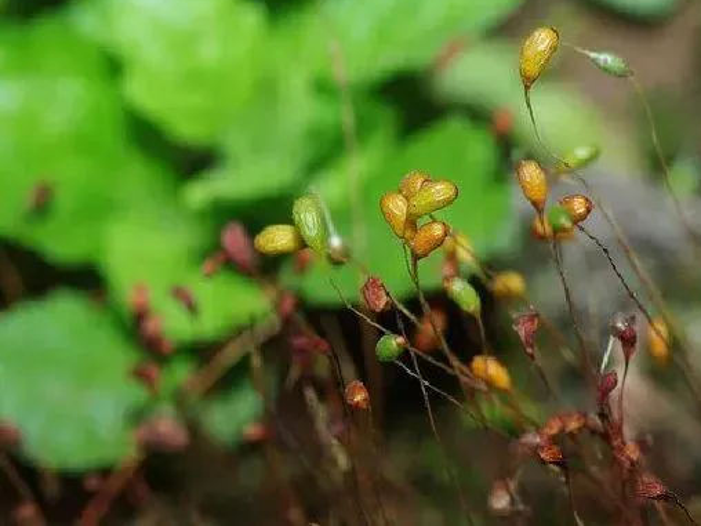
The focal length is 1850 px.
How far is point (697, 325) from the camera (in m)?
0.099
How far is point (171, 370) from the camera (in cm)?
10.0
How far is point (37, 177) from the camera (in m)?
0.102
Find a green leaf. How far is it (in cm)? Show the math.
Position in the image: (384, 176)
Endpoints: (287, 280), (497, 153)
Span in pixels = sqrt((497 - 287)**2 + (280 - 153)**2) = 245 px
True span ~ 1.3 cm
Distance from the camera = focal length * true span / span in pixels = 1850 * 1.3 / 245 = 9.8 cm
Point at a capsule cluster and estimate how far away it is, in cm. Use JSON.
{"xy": [418, 209], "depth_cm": 7.0}
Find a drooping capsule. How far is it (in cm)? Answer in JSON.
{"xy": [537, 54], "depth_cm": 7.1}
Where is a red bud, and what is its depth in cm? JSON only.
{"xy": [163, 435], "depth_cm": 9.1}
